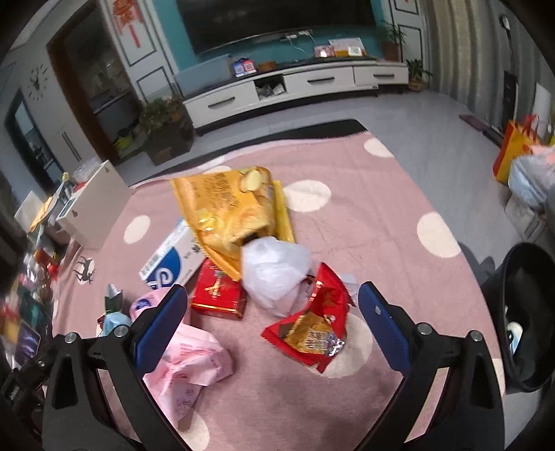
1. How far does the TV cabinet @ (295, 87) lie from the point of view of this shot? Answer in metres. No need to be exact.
1.48
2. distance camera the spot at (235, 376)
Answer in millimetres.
171
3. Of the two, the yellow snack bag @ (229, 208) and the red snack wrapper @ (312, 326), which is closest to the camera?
red snack wrapper
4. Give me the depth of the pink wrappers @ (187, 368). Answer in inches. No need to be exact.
6
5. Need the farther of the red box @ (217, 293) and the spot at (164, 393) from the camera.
red box @ (217, 293)
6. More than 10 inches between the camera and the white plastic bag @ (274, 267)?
no
